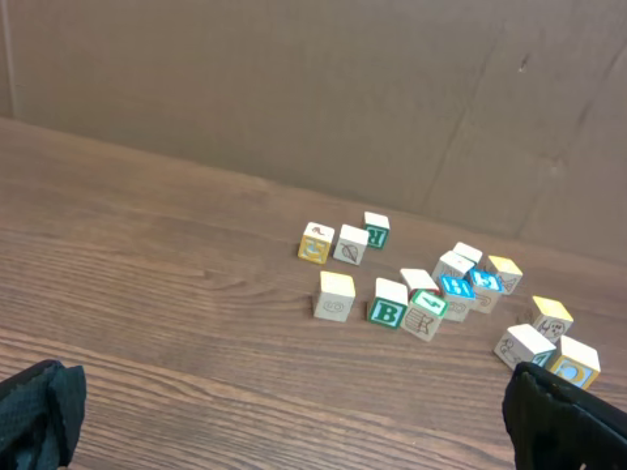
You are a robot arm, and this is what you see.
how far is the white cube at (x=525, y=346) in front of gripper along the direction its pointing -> 21.2 cm.
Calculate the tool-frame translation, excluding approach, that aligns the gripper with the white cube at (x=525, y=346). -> Move 21.1 cm to the right and 17.1 cm down.
